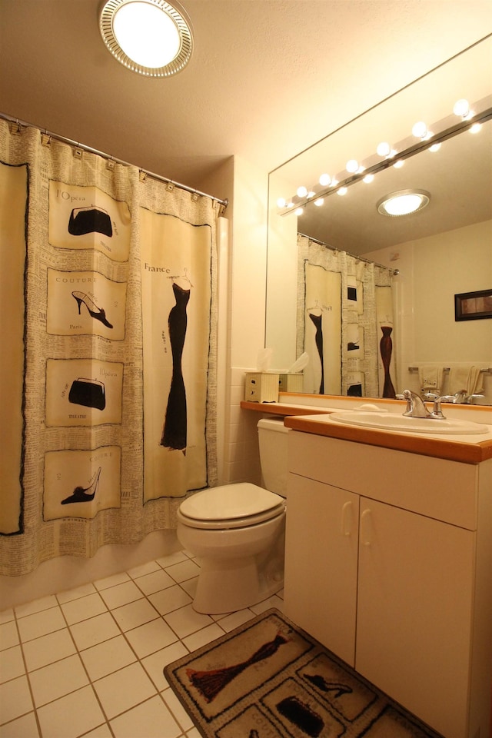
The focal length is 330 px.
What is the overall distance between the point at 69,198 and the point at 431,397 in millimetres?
1748

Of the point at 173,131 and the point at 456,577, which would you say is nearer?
the point at 456,577

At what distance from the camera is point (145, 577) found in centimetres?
153

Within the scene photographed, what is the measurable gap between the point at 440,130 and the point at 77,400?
190 centimetres

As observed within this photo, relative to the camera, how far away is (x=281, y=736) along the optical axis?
84 cm

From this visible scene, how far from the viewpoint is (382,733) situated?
33.5 inches

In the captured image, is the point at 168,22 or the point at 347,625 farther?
the point at 168,22

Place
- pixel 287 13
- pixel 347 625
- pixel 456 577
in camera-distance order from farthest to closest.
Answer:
pixel 287 13 → pixel 347 625 → pixel 456 577

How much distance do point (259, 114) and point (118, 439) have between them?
1.69m

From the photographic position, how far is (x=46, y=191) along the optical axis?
1.38 metres

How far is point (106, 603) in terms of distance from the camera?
4.43 ft

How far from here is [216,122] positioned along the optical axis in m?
1.63

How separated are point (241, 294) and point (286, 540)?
131cm

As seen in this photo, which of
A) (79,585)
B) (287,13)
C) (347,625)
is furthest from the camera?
(79,585)

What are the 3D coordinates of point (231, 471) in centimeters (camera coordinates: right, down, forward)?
(-8, 59, 190)

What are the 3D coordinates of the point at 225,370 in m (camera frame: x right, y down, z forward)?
(-0.12, 0.01, 1.92)

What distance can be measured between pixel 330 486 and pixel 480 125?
1.49m

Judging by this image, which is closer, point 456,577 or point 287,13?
point 456,577

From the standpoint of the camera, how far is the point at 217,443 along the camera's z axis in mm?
1887

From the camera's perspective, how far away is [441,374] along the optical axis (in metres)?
1.36

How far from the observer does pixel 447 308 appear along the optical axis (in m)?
1.36

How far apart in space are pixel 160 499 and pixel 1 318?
1078mm

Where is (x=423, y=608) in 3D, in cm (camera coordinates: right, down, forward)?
(44, 59, 81)
